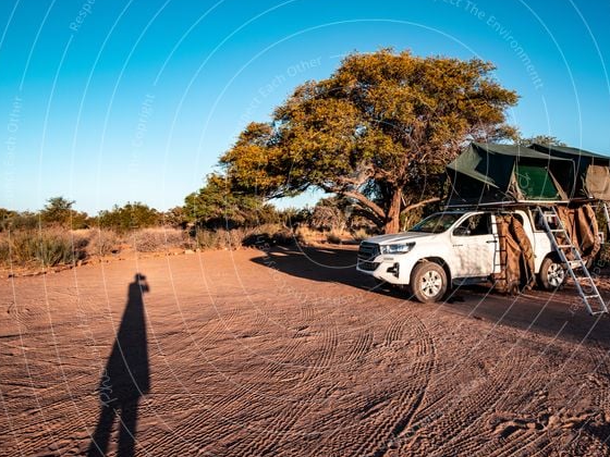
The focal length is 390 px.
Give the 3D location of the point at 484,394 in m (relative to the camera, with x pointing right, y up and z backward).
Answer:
(1.86, -1.72, -3.84)

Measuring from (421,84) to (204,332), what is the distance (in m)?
13.2

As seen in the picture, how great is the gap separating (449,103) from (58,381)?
1548cm

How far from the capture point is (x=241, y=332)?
659cm

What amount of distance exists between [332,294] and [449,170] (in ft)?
15.0

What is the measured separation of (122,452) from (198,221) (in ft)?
90.2

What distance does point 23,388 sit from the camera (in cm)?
455

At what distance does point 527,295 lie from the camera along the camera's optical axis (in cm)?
854

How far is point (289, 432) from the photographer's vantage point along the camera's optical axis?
335cm

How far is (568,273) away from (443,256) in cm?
423

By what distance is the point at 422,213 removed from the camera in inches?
854

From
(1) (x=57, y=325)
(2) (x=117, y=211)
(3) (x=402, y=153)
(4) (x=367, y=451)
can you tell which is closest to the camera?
(4) (x=367, y=451)

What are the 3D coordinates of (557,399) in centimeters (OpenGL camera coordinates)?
(252, -171, -360)

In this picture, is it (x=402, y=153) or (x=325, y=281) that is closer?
(x=325, y=281)

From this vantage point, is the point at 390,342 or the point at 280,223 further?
the point at 280,223

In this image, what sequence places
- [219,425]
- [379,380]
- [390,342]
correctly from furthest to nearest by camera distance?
[390,342] > [379,380] > [219,425]

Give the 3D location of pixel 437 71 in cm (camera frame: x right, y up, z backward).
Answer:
(542, 642, -1505)

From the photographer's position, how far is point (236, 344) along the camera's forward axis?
5939 millimetres

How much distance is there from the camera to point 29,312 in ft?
27.4

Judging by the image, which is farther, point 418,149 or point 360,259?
point 418,149

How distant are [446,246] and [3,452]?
7433 millimetres

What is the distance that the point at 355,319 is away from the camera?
713 cm

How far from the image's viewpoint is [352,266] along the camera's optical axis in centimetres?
1463
